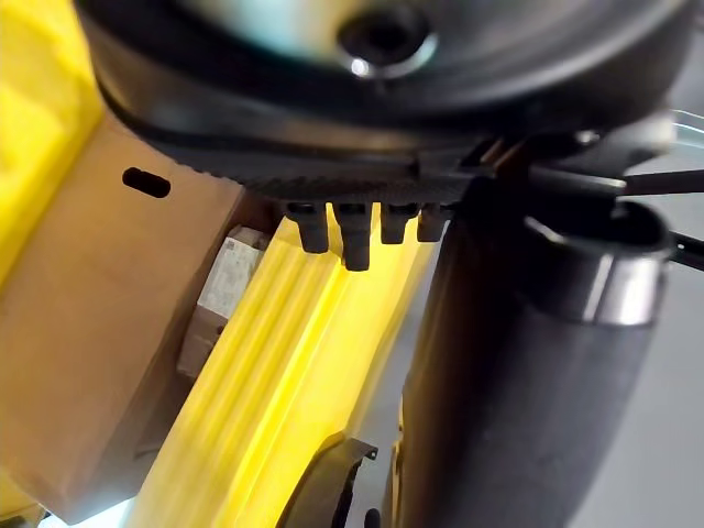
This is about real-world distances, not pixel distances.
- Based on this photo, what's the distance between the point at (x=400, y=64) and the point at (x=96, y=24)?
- 3.9 cm
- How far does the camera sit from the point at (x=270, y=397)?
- 17.2 cm
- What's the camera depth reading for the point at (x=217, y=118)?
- 4.8 cm
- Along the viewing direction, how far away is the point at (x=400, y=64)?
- 4.2 cm
